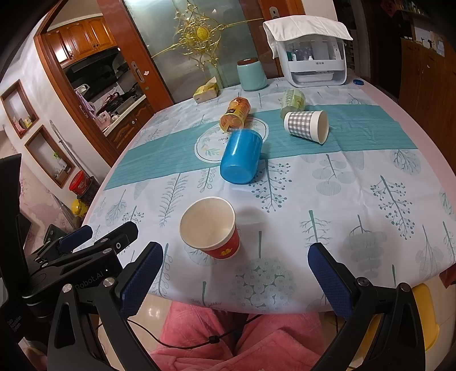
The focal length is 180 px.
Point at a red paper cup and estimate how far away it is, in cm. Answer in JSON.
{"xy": [208, 228], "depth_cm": 25.1}
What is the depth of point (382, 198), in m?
0.229
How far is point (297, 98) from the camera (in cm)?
39.6
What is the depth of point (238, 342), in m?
0.261
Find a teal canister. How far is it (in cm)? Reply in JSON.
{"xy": [252, 78], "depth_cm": 61.2}
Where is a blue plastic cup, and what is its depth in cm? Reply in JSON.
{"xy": [241, 156], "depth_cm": 31.2}
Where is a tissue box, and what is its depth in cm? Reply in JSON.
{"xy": [208, 92], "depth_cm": 70.2}
